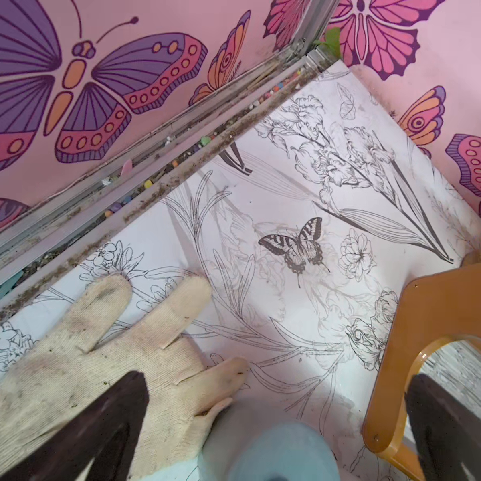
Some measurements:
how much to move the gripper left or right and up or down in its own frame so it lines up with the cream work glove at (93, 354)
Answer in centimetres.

Left: 14.2 centimetres, then down: 8.1 centimetres

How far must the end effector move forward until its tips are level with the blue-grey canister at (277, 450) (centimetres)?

Roughly 2.6 centimetres

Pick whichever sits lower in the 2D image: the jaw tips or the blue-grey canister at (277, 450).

The blue-grey canister at (277, 450)

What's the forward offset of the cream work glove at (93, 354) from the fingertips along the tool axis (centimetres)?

Roughly 8.4 centimetres

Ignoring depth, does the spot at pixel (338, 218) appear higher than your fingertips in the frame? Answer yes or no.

Yes

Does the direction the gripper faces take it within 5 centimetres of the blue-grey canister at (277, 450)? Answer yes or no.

No

